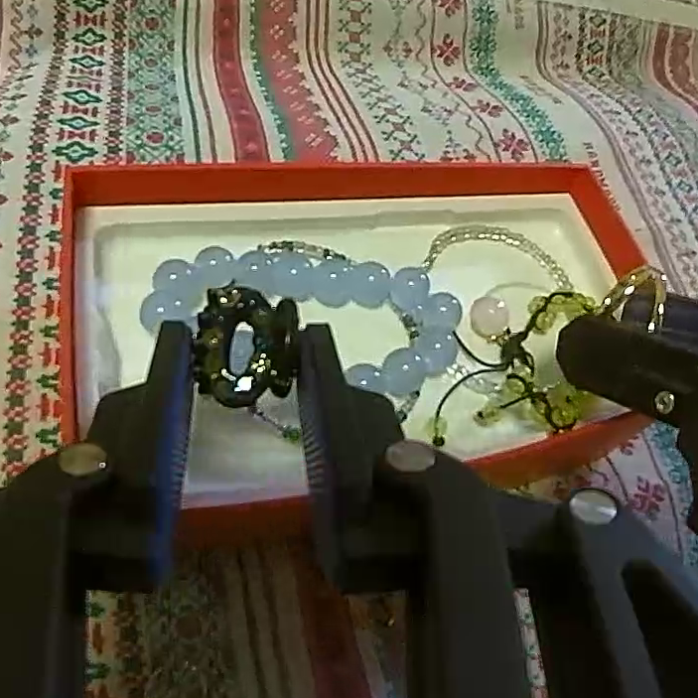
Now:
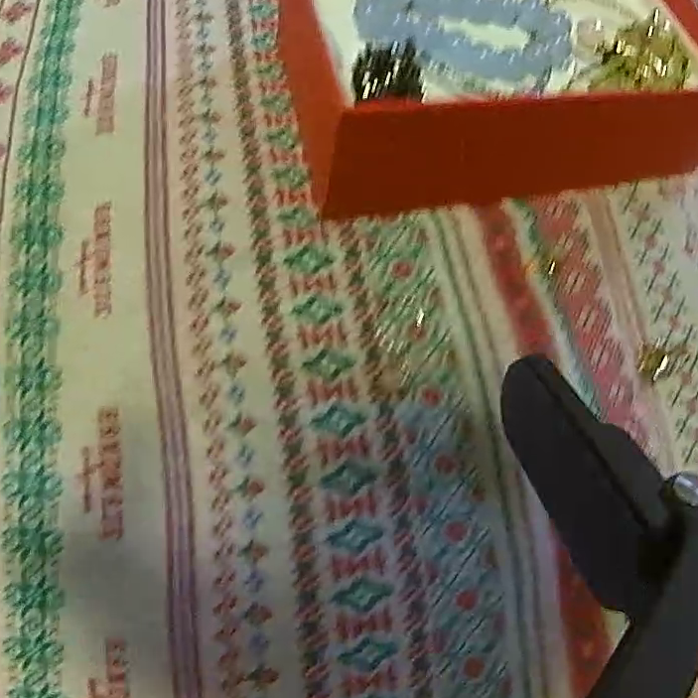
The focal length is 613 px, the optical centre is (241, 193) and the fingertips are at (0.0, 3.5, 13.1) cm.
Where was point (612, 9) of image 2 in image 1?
[527, 254]
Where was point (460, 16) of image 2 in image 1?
[306, 294]
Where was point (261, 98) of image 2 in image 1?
[40, 374]
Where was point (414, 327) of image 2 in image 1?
[197, 695]
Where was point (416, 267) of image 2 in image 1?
[206, 625]
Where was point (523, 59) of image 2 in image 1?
[384, 376]
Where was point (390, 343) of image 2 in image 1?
out of view
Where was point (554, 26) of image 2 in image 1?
[438, 315]
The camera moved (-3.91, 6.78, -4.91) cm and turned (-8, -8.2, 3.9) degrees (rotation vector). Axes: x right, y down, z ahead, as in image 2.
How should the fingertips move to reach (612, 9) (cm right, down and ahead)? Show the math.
Match in image 1: (527, 254)
Lens distortion: too large to triangulate
Estimated depth: about 21.5 cm
Right of the camera: about 15.6 cm
Down from the camera: about -7.7 cm
Offset = (right, down, depth) - fingertips = (15.6, -7.7, 21.5) - (0.0, 3.5, 13.1) = (15.6, -11.2, 8.4) cm
Between the fingers? no
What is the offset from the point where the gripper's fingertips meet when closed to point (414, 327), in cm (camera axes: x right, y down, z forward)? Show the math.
Match in image 1: (197, 695)
Lens distortion: too large to triangulate
Estimated depth: about 18.1 cm
Right of the camera: about 5.4 cm
Down from the camera: about 4.1 cm
Offset = (right, down, depth) - fingertips = (5.4, 4.1, 18.1) - (0.0, 3.5, 13.1) = (5.4, 0.6, 5.0) cm
Between the fingers? no
